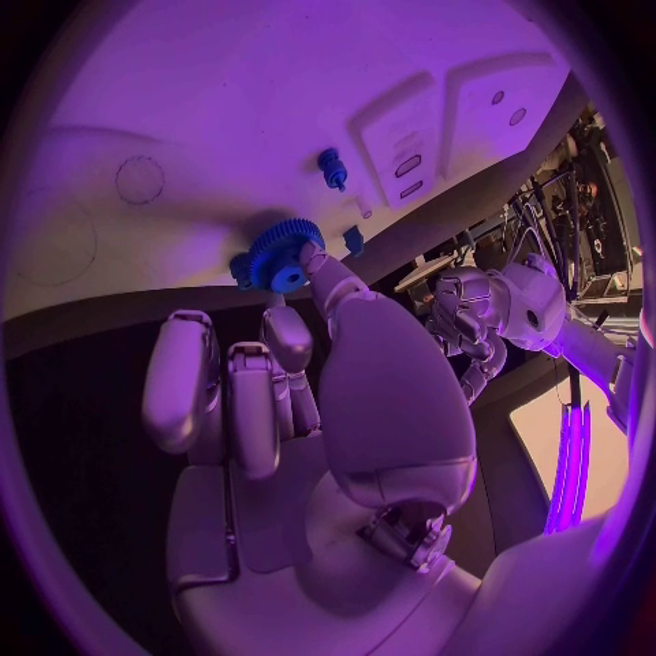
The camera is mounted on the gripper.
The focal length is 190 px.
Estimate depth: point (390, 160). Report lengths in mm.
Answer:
103
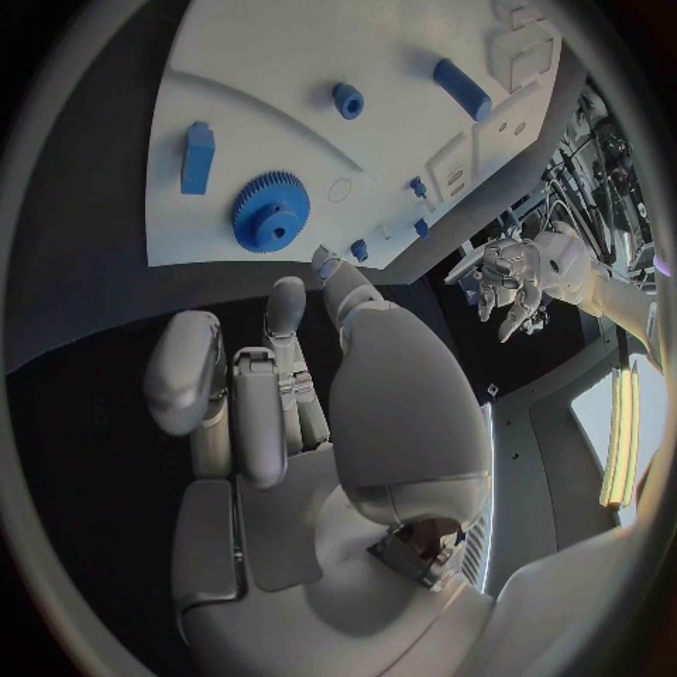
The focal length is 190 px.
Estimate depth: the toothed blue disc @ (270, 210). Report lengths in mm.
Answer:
110
